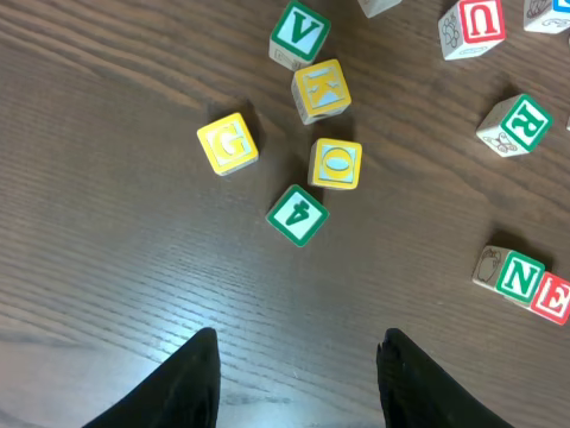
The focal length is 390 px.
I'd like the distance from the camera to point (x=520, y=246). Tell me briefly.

Seen from the camera, point (x=520, y=246) lies at a depth of 28.9 centimetres.

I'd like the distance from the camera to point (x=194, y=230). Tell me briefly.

Seen from the camera, point (x=194, y=230) lies at a depth of 27.3 centimetres.

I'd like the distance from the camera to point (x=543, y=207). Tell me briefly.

Seen from the camera, point (x=543, y=207) lies at a depth of 29.0 centimetres.

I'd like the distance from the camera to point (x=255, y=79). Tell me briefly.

Seen from the camera, point (x=255, y=79) lies at a depth of 27.2 centimetres.

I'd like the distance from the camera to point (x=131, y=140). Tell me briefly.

Seen from the camera, point (x=131, y=140) lies at a depth of 26.7 centimetres.

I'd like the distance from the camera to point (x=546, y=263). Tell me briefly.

Seen from the camera, point (x=546, y=263) lies at a depth of 29.1 centimetres.

